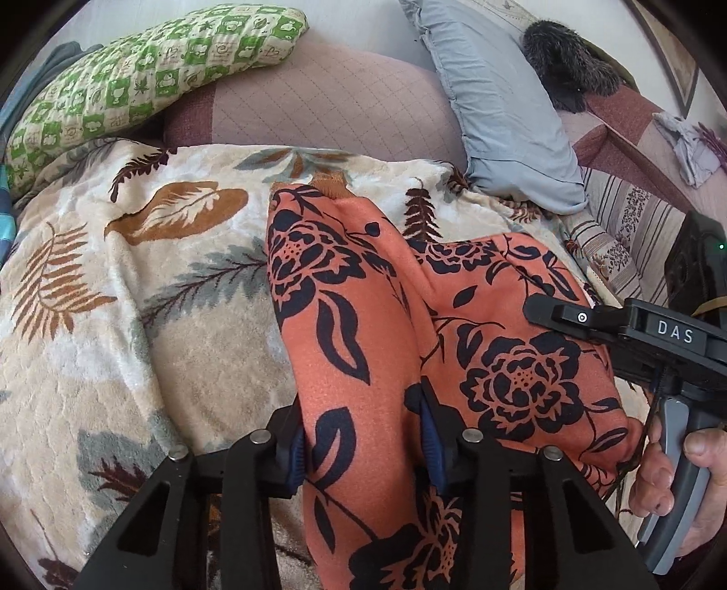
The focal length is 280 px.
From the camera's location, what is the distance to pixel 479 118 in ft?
1.127

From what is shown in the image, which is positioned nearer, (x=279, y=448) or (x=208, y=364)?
(x=279, y=448)

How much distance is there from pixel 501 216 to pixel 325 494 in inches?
16.89

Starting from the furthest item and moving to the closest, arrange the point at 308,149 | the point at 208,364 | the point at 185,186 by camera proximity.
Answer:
the point at 308,149 → the point at 185,186 → the point at 208,364

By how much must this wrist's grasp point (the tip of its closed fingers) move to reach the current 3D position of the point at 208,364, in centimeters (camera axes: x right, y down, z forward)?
(-9.7, -0.2, 2.5)

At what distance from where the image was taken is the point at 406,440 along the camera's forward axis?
89mm

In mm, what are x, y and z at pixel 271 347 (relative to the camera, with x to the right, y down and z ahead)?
(-60, 24, 177)

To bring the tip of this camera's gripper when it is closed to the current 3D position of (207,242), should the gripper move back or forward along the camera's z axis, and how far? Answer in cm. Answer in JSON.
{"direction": "forward", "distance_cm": 8.4}

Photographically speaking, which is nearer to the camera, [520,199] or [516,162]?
[516,162]

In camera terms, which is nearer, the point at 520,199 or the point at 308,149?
the point at 308,149

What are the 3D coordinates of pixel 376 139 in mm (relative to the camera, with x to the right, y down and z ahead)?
(24, -291, 403)

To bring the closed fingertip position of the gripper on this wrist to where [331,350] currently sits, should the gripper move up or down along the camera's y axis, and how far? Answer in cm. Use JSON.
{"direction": "up", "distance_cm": 2.2}

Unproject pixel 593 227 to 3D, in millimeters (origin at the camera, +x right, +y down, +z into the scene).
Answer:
(530, -195, 452)

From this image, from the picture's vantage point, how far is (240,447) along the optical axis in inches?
2.73

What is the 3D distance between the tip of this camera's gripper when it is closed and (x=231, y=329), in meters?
0.102

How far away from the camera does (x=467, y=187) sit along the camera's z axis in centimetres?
41.0

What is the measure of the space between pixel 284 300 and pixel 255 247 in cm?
14.1

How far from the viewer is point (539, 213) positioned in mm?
452

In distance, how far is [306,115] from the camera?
1.130 feet

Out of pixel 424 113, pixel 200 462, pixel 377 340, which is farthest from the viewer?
pixel 424 113

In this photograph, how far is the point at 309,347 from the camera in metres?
0.096

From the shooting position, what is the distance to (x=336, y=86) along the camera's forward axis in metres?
0.330

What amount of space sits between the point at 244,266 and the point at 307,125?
295 millimetres

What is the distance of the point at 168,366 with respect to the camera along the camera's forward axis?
0.143 metres

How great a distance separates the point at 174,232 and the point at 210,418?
0.176m

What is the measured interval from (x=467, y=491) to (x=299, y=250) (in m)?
0.114

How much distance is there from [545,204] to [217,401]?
0.547 metres
